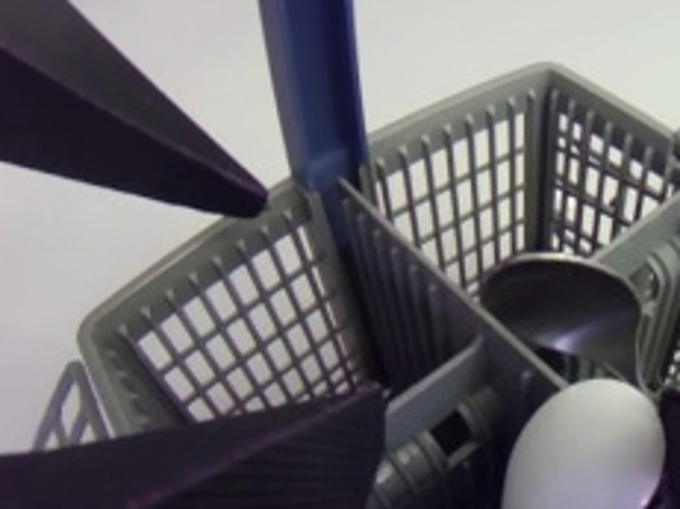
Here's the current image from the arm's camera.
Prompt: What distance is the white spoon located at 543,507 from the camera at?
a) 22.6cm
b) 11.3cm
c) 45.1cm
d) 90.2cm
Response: b

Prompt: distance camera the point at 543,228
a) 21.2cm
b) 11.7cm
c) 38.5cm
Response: a

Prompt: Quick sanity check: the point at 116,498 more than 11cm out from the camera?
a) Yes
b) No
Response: b

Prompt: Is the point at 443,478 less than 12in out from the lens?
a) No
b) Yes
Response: b

